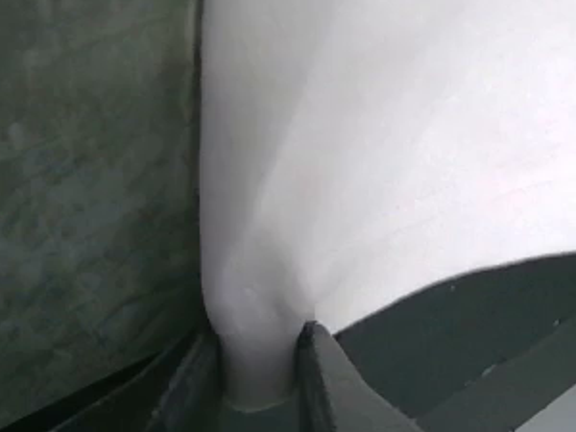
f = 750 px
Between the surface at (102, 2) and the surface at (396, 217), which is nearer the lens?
the surface at (102, 2)

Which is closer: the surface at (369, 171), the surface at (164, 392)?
the surface at (164, 392)

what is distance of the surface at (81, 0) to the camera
approximately 4.0 inches

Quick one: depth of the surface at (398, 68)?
approximately 5.5 inches

